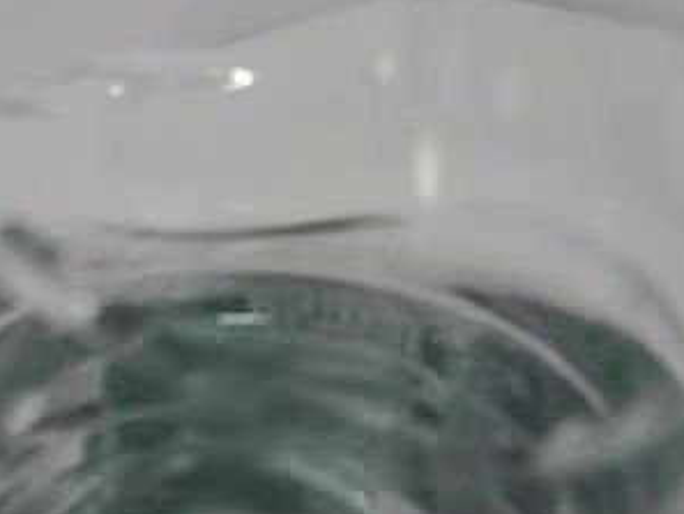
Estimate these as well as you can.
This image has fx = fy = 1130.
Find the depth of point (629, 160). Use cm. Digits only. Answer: 42.0
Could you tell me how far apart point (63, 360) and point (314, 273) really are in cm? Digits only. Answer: 8.4
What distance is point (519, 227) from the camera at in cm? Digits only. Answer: 35.9
